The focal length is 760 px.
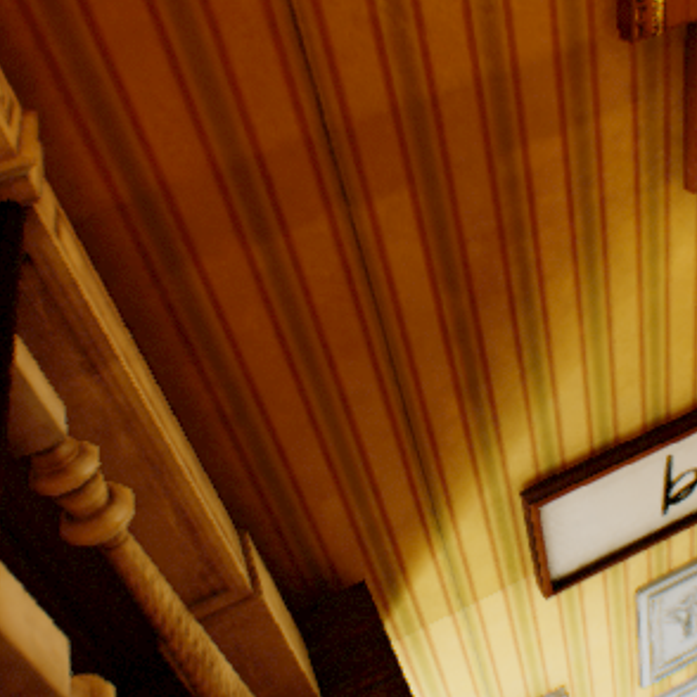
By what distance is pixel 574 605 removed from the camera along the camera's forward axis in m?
2.29

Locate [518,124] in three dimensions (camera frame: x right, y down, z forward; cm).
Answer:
(32, -42, 140)

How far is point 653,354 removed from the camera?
1825 millimetres

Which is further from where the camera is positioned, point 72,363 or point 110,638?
point 110,638

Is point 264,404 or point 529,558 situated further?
point 529,558

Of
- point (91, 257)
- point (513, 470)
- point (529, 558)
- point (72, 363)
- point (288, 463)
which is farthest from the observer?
point (529, 558)

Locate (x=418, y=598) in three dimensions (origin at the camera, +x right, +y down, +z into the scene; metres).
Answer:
(0.20, 0.67, 2.03)

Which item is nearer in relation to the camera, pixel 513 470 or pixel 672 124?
pixel 672 124

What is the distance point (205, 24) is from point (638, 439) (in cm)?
146

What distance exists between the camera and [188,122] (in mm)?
1235

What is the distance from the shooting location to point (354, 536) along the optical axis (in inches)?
72.1

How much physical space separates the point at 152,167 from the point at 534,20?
2.29 feet

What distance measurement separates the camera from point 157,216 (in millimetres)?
1299

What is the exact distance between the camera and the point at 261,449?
1.61 m

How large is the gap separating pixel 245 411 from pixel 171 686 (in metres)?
0.76

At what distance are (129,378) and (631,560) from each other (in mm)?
1756

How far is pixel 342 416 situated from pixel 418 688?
1090 millimetres

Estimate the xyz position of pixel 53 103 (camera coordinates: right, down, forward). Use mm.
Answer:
(-425, -359, 1169)

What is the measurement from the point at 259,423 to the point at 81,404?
0.49 metres

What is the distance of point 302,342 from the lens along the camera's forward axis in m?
1.51

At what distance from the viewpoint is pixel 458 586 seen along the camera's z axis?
206 centimetres

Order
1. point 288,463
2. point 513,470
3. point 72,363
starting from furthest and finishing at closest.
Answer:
point 513,470
point 288,463
point 72,363

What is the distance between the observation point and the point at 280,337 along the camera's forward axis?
4.88ft
